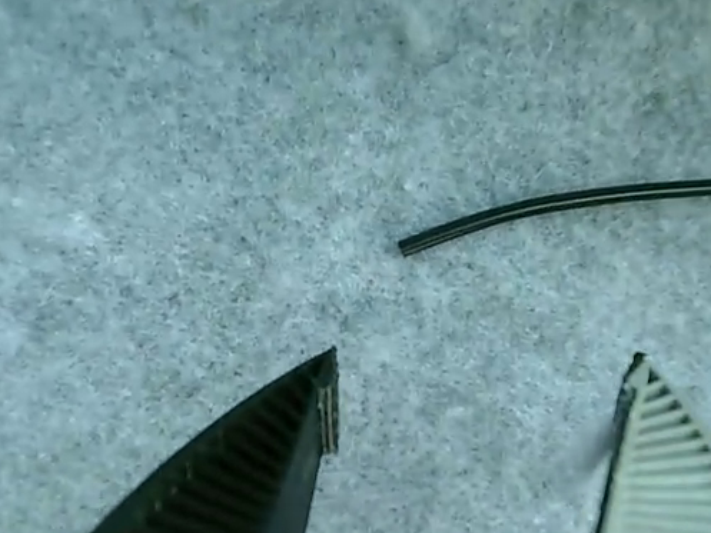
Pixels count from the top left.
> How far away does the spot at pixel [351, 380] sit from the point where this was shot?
156 mm
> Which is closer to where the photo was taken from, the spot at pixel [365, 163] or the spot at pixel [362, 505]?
The spot at pixel [365, 163]
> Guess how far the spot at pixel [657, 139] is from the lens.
143 mm
